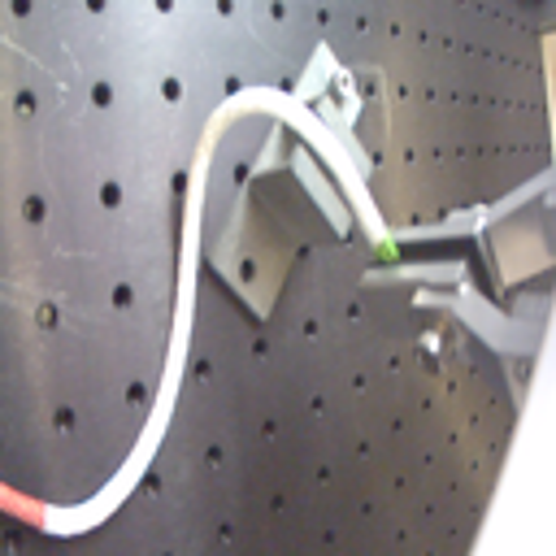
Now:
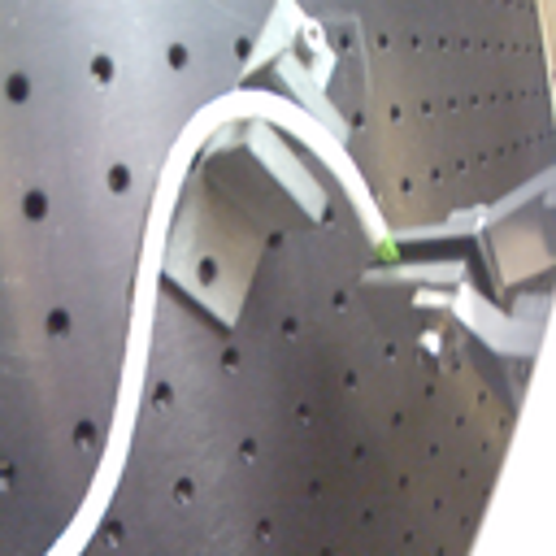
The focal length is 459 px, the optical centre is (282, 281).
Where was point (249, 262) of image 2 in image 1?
[282, 268]
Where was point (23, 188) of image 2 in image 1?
[101, 179]
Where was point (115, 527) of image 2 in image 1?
[154, 481]
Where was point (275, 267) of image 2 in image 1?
[302, 275]
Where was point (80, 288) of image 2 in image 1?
[142, 270]
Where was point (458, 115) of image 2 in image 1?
[465, 162]
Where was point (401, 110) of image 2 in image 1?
[415, 154]
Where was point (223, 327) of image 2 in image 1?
[256, 320]
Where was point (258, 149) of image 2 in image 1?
[300, 173]
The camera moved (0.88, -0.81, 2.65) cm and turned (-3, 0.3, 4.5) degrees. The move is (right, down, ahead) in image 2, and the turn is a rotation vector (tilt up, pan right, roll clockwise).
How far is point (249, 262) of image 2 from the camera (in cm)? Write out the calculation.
Match in image 1: (282, 268)
Lens distortion: small
Corrected for the turn = (282, 268) rotated by (3, -0.3, -4.5) degrees = (278, 244)
Shift in x = 278 - 249 = 29 px
Pixels from centre = 278 - 282 = -4 px
Depth = (focal length · move right - pixels from centre · move ahead) / shift = (459 · 0.88 - (-4) · 2.65) / 29 = (403.92 - (-10.6)) / 29 = 414.52 / 29 = 14.3 cm
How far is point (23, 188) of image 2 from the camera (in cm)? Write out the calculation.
Match in image 1: (101, 179)
Lens distortion: too large to triangulate
Depth ≈ 10.6 cm
